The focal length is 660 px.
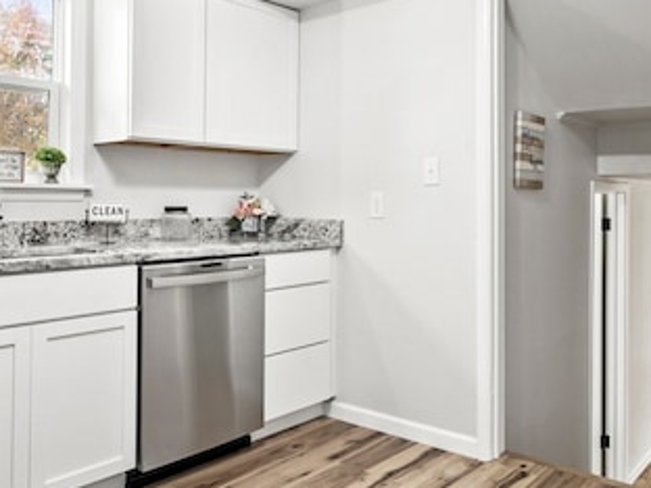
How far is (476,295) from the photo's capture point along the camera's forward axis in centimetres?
286

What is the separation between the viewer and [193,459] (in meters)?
2.83

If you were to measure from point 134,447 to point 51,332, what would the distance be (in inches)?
22.9

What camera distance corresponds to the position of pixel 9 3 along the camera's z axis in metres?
2.87

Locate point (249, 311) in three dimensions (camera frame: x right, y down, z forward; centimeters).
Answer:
(-33, 29, 293)

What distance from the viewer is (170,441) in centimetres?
267

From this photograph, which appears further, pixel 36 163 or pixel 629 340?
pixel 629 340

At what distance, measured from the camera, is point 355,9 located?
326 cm

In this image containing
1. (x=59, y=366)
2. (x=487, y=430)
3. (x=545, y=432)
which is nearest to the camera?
(x=59, y=366)

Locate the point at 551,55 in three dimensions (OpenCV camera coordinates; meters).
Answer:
(1.09, -0.91, 3.09)

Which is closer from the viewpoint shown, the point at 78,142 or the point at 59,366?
the point at 59,366

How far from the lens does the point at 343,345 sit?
3384 millimetres

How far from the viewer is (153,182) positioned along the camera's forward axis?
10.8 feet

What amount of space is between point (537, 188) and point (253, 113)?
1.47 m

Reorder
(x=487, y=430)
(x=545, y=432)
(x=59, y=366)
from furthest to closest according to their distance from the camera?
(x=545, y=432) → (x=487, y=430) → (x=59, y=366)

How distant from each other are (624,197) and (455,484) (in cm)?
223

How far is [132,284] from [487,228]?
1.47 m

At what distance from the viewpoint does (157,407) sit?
2.62 m

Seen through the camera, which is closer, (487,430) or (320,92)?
(487,430)

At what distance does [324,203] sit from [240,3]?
3.56 feet

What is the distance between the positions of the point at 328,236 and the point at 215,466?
1.22 m

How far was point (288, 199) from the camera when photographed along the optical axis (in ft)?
11.9

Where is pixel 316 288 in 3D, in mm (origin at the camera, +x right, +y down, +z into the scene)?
(-40, 220, 3296)
